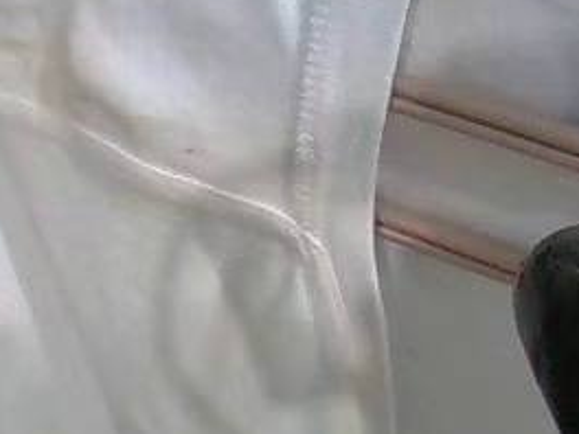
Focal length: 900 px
The z-distance from the camera to the spot at pixel (455, 42) is 0.210 m.
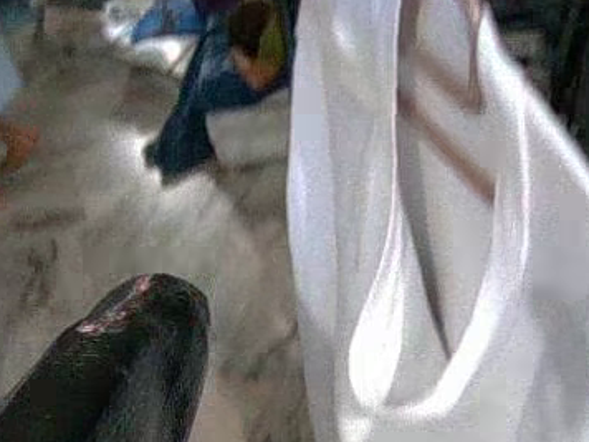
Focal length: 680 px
The z-distance from the camera to the spot at pixel (396, 126) is 0.392 m.
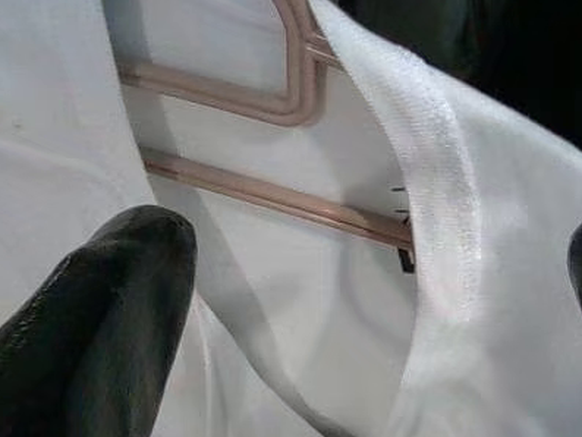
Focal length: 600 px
The z-distance from the camera to the spot at pixel (223, 153) is 0.246 m.
